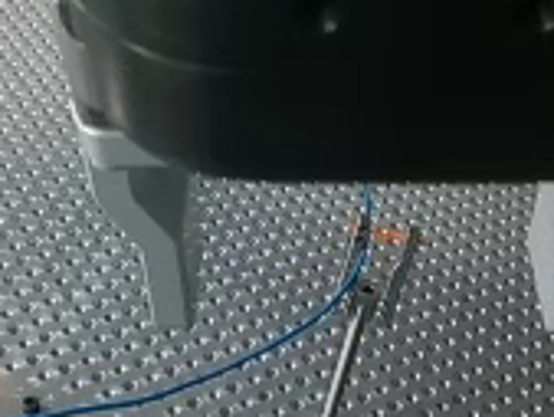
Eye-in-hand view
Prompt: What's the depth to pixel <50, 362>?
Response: 59.8 cm

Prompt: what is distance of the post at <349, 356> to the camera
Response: 54.0 cm

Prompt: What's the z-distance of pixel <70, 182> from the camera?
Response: 73.7 cm

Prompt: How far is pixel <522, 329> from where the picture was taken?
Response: 69.0 cm

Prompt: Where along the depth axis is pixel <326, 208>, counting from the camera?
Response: 76.1 cm

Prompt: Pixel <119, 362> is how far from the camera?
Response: 60.7 cm

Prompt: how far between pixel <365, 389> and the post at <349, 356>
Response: 9.1 cm

